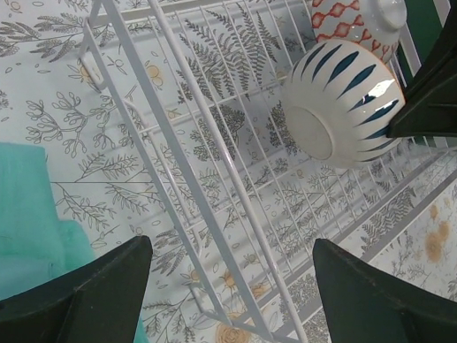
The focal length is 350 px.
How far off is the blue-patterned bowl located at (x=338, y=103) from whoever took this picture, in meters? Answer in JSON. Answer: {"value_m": 0.251}
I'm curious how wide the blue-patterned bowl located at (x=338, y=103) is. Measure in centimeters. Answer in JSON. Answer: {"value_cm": 9.9}
